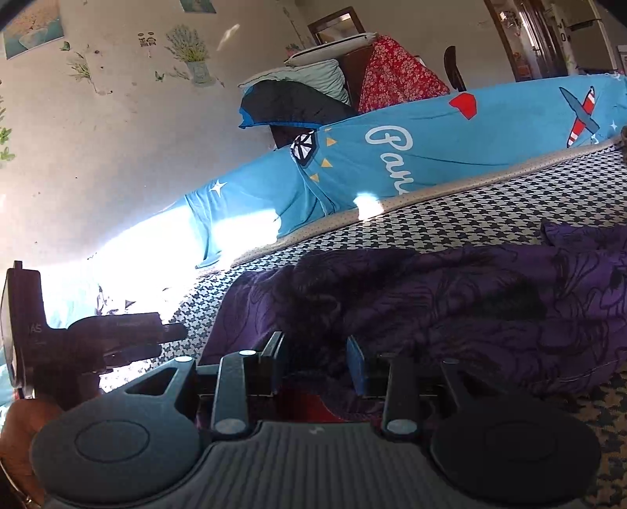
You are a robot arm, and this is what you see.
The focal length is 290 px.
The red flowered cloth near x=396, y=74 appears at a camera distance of 104.2 cm.
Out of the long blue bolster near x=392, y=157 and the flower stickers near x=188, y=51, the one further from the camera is the flower stickers.
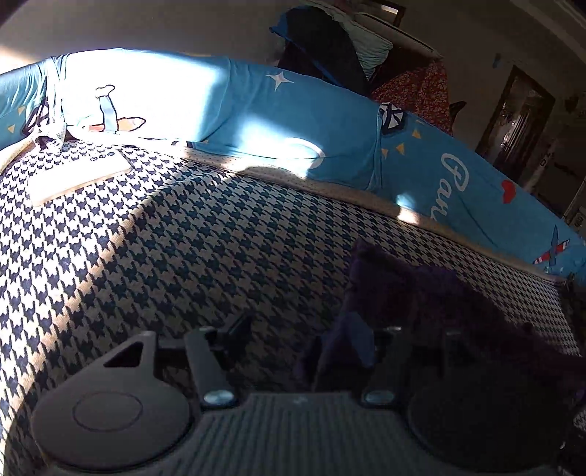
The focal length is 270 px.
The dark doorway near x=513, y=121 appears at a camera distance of 290.2 cm.
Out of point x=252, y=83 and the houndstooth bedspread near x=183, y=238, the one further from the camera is point x=252, y=83.
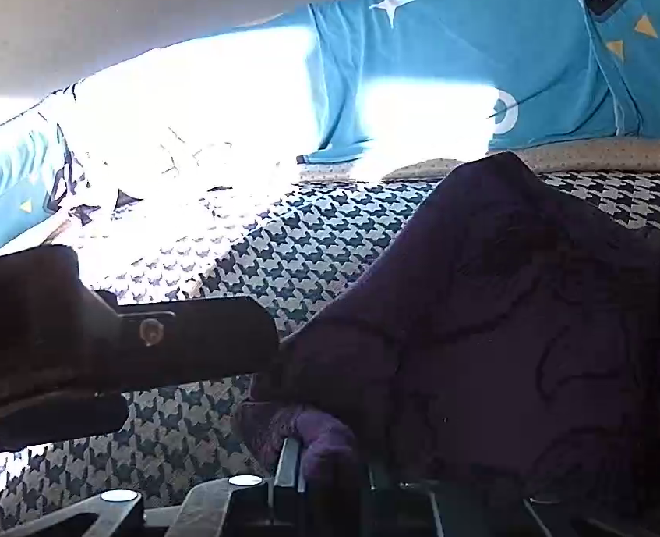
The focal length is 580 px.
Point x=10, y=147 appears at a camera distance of 69.9 cm.
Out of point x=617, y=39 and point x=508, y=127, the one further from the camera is point x=508, y=127.
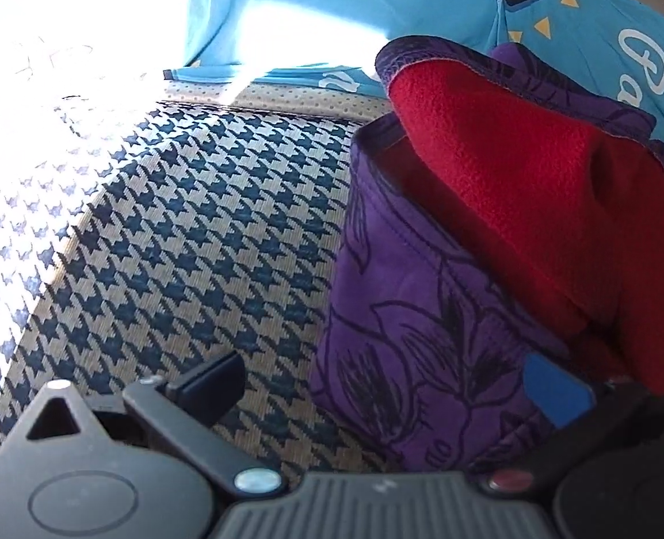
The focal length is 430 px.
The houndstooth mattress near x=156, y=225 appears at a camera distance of 27.1 cm.
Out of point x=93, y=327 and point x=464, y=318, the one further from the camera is point x=93, y=327.
